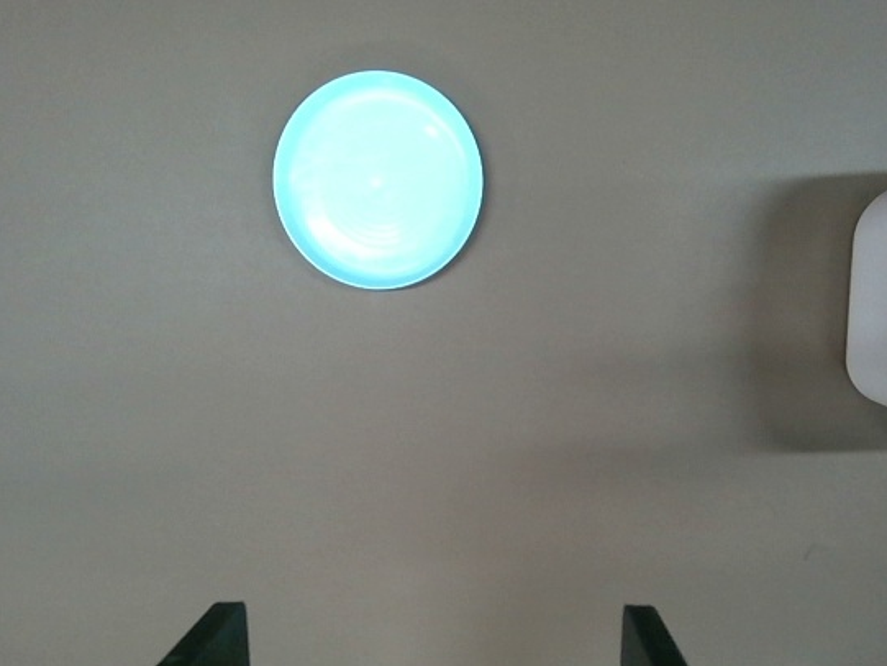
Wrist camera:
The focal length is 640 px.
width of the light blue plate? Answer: 186 millimeters or so.
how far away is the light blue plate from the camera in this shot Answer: That's 565 millimeters.
